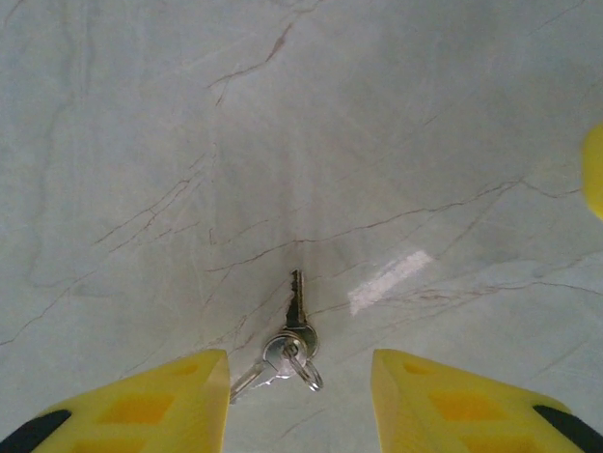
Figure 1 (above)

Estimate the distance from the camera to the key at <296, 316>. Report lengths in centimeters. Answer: From the lens, the key at <296, 316> is about 12.0 cm away.
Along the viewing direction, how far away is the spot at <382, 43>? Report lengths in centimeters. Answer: The spot at <382, 43> has a depth from the camera of 11.2 cm.
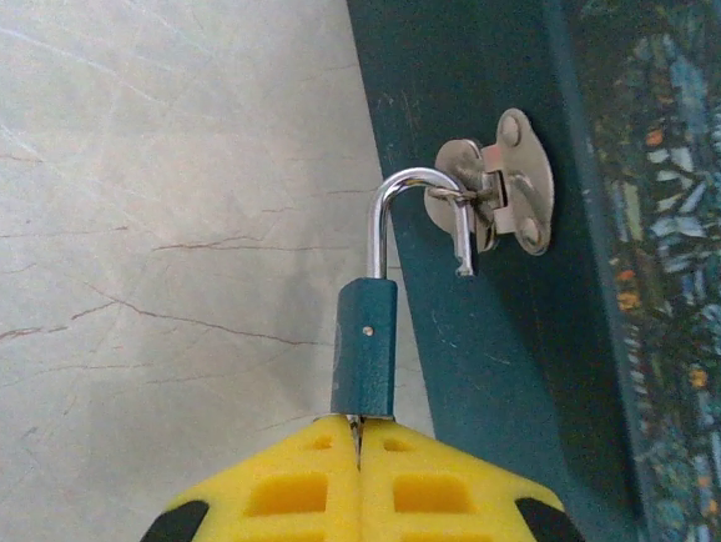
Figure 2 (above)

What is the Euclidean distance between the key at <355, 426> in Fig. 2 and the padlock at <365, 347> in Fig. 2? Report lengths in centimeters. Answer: Between the key at <355, 426> in Fig. 2 and the padlock at <365, 347> in Fig. 2, the distance is 1.4 cm.
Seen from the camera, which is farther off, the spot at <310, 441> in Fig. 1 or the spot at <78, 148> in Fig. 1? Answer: Out of the spot at <310, 441> in Fig. 1 and the spot at <78, 148> in Fig. 1, the one further from the camera is the spot at <310, 441> in Fig. 1.
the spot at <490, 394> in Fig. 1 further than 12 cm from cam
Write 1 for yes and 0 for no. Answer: 0
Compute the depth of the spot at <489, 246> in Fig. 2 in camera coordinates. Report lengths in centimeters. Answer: The distance from the camera to the spot at <489, 246> in Fig. 2 is 9.2 cm.
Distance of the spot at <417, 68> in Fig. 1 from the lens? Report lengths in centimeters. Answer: The spot at <417, 68> in Fig. 1 lies at roughly 11.5 cm from the camera.
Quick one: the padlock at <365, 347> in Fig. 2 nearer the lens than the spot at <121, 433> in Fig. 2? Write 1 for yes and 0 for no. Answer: 1
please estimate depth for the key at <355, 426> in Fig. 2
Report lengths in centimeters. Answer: Seen from the camera, the key at <355, 426> in Fig. 2 lies at a depth of 8.7 cm.
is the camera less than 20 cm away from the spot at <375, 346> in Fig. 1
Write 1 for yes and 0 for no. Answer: 1
